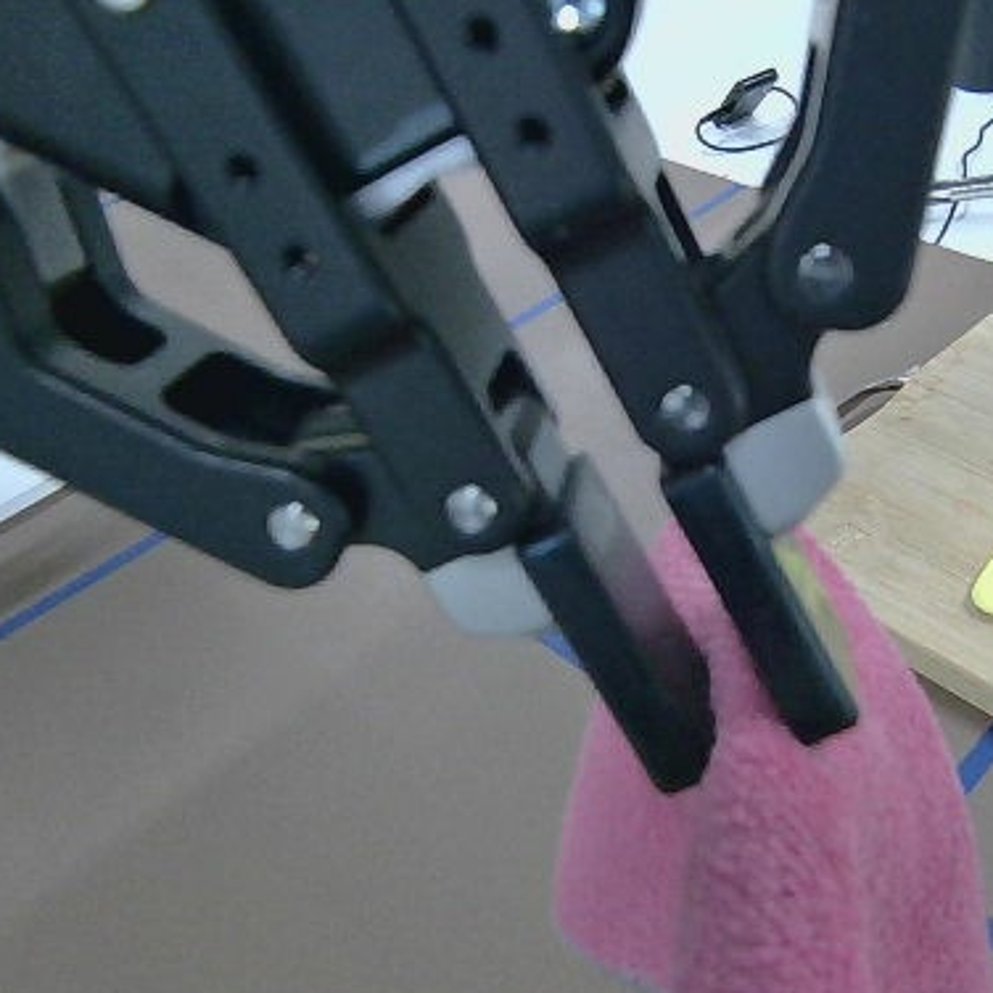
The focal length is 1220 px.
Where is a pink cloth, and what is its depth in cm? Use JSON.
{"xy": [796, 893], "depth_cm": 14.8}
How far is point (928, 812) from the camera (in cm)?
17.6
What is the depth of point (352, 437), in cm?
14.3
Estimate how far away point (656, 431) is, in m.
0.128
